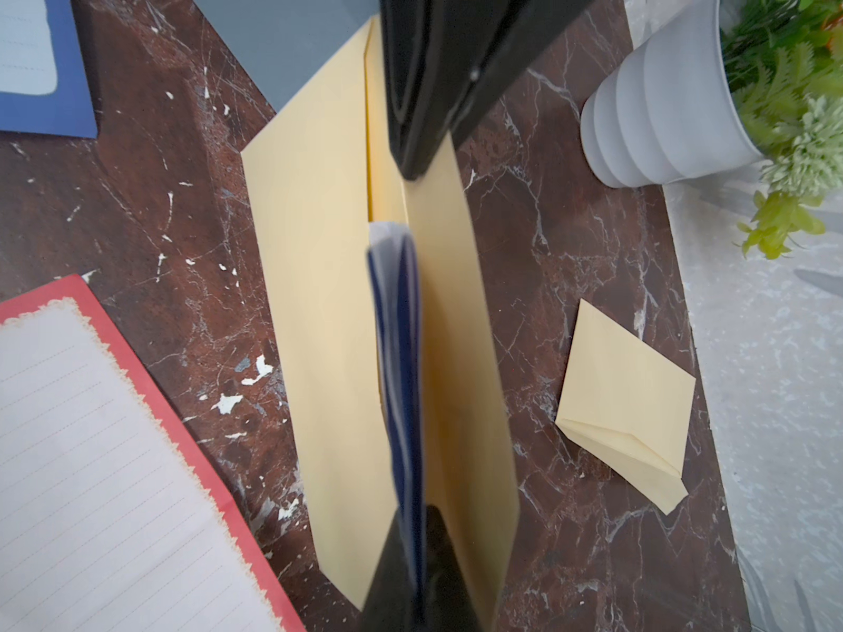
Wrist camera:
In gripper-forward terms, how far away is the envelope at 325,183 from the tips?
2.9 inches

How far is the paper at 83,527 displaced sideways from the gripper fingers?
left 5.8 inches

What's the approach distance from the fingertips to the paper at 83,527?
1.5 inches

Exercise: find the lateral displacement from the fingertips to the envelope at 325,183.
left 1.3 inches

